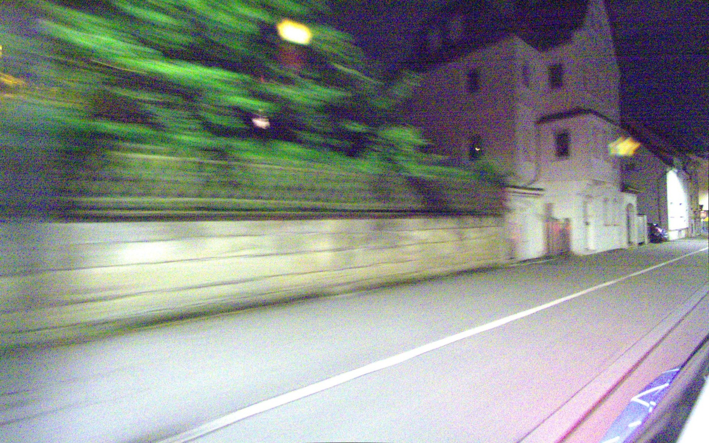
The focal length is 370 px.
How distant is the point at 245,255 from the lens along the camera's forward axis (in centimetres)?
574

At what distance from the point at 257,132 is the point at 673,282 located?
34.3 feet

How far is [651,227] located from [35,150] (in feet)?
98.0

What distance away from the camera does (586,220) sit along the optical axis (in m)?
15.4

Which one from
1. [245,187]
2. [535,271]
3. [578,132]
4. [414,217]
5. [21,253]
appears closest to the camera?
[21,253]

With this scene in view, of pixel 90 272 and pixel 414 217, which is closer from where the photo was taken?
pixel 90 272

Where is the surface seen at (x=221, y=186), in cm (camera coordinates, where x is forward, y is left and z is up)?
(555, 195, 44)

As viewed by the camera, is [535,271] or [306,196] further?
[535,271]

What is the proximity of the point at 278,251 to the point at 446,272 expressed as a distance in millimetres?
4800

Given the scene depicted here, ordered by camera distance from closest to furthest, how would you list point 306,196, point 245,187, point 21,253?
point 21,253
point 245,187
point 306,196

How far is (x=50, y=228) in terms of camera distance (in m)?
4.21

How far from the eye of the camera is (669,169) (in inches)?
1078

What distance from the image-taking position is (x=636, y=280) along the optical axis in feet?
28.8

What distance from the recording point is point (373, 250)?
751 cm

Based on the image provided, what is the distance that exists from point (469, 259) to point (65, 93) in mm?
8918

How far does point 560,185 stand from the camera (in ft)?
50.6

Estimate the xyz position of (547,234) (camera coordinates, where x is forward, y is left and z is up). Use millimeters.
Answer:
(13872, -7491, -611)

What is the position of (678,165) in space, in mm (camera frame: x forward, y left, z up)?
(28290, -25399, 3857)

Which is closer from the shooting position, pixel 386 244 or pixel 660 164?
pixel 386 244

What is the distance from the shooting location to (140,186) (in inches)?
207

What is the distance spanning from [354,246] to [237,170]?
2.58m

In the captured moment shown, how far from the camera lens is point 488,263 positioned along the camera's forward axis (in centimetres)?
1045

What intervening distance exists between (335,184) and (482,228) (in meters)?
4.91
